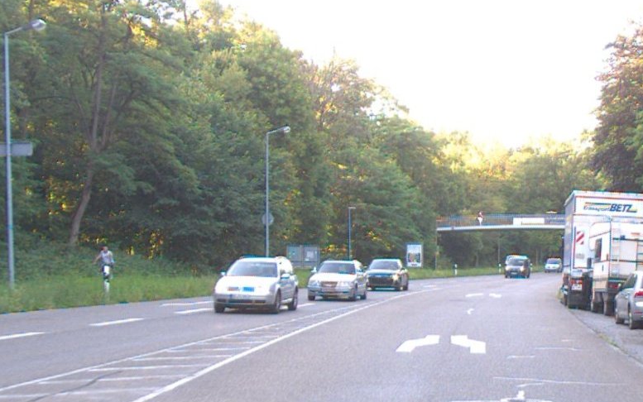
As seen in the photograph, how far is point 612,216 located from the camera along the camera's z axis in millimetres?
39210

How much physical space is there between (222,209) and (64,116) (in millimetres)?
14194

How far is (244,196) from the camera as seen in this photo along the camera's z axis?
7429cm

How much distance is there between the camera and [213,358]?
20490 millimetres

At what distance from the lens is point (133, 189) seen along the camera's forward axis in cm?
6351

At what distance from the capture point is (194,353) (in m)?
21.4

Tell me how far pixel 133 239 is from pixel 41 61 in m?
16.4

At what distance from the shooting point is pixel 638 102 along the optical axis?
5808 cm

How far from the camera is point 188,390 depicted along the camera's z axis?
1561cm

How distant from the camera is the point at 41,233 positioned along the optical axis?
67168 mm

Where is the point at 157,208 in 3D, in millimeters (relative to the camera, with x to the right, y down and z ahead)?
(-8344, 428, 70291)

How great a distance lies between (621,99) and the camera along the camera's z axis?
62.2m

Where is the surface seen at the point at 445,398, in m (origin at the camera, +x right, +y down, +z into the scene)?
(1.39, 2.10, 14.85)

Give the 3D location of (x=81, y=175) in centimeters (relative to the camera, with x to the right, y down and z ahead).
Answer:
(-1223, -121, 7062)
